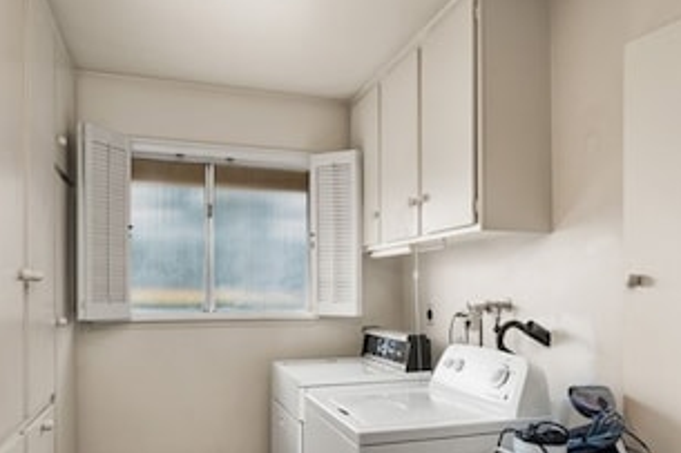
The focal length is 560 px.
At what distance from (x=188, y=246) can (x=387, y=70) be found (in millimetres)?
1576

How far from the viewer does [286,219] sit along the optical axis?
12.1 feet

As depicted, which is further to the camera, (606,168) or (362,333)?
(362,333)

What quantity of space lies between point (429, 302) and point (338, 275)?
24.3 inches

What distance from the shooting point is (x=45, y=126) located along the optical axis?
252 centimetres

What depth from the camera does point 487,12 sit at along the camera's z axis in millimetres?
2144

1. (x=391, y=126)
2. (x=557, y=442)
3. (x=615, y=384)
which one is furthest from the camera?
(x=391, y=126)

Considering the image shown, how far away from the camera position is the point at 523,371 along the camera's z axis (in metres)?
1.73

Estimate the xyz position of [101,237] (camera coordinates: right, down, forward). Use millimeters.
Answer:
(-1214, 86, 3090)

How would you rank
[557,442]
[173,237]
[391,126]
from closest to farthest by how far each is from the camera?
[557,442]
[391,126]
[173,237]

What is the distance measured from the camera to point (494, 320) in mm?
2409

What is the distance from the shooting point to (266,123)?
362 cm

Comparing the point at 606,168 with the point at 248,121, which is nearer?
the point at 606,168

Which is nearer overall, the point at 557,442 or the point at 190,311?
the point at 557,442

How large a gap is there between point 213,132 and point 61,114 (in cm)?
83

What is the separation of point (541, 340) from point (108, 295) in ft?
7.42

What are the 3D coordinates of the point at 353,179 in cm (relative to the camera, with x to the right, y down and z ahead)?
(10, -26, 344)

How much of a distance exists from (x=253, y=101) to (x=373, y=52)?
3.23ft

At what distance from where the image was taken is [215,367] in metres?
3.38

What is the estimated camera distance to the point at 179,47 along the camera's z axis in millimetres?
3004

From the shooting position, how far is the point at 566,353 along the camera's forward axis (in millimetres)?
1957

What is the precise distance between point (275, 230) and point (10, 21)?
192 cm

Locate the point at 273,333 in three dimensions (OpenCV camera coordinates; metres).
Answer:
(-0.39, 0.69, 3.48)
